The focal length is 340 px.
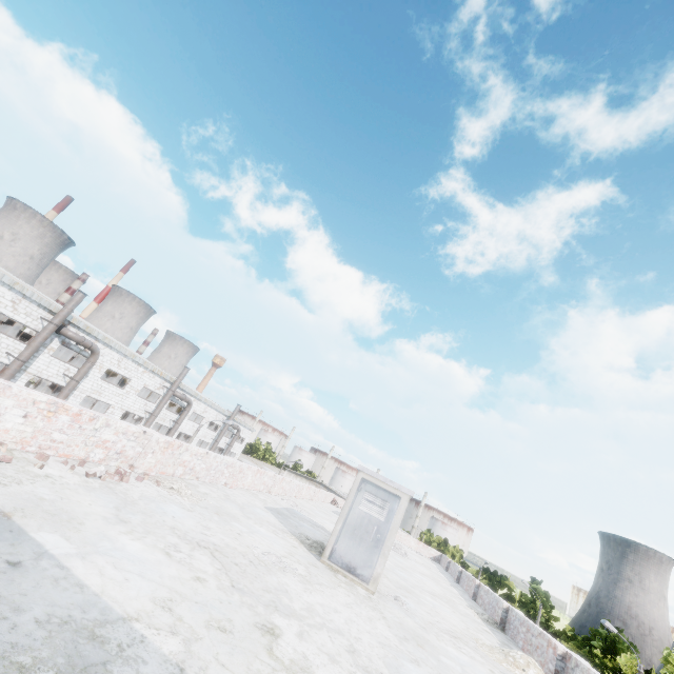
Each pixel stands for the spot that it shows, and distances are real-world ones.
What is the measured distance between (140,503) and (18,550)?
9.03 ft

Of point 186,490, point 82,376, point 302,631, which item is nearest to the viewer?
point 302,631

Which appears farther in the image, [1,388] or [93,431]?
[93,431]

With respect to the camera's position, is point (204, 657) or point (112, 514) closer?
point (204, 657)

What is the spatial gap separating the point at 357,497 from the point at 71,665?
6.87 metres

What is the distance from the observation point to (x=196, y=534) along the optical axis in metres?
5.40

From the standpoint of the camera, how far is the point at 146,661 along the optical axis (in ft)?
7.95

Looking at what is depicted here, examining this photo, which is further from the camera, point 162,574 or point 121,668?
point 162,574

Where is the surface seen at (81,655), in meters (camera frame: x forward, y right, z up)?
(2.20, -1.66, -2.08)

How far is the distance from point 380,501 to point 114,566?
6098 millimetres

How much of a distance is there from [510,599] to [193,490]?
63499 mm

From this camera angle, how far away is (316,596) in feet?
18.0

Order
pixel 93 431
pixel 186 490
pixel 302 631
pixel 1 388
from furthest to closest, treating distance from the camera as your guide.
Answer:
pixel 186 490, pixel 93 431, pixel 1 388, pixel 302 631

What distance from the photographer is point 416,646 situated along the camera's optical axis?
569cm

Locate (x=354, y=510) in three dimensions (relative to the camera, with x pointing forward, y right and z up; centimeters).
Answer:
(820, 42, -422)

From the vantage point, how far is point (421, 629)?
6.82m

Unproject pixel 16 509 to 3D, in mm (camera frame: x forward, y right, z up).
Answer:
(3441, -3275, -1758)

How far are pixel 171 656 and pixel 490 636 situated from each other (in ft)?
35.9

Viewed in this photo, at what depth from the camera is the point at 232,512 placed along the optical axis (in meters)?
8.05

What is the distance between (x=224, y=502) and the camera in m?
8.62

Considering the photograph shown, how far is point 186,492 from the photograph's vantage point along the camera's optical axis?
7.41 meters

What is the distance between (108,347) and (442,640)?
29383 millimetres

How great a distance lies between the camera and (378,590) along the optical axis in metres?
8.11
